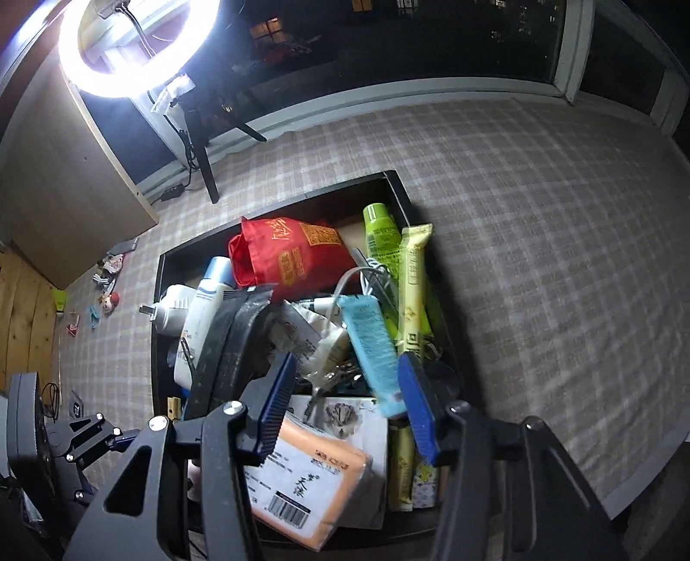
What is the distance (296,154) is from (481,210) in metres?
0.282

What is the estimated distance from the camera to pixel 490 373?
0.699 feet

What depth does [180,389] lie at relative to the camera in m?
0.247

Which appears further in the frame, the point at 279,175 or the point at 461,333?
the point at 279,175

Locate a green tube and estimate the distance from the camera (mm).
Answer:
[380, 233], 262 mm

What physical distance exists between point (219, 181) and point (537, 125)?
1.910ft

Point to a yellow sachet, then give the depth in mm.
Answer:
(411, 280), 198 mm

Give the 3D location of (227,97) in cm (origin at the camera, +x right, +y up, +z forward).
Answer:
(-21.4, 34.4, 35.7)

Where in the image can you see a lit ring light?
(133, 48)

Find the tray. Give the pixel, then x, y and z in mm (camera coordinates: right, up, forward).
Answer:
[156,367], at (-210, -89, 232)

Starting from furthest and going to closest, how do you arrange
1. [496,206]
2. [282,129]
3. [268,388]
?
[282,129], [496,206], [268,388]

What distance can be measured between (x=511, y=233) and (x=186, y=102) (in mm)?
459

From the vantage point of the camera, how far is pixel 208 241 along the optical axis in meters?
0.292

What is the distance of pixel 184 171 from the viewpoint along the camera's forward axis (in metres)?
0.442

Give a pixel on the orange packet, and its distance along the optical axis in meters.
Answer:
(311, 474), 0.136 meters

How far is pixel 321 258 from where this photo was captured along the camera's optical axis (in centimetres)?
23.6

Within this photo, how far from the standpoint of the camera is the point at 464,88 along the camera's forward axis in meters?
0.373

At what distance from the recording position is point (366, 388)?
0.197m

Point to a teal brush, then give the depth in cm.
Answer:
(371, 350), 19.8 cm

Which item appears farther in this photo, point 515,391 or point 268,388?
point 515,391

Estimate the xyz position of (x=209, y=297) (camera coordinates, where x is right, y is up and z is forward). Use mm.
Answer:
(-132, -10, 236)

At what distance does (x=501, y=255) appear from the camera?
9.93 inches

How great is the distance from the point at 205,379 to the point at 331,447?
11.0 centimetres
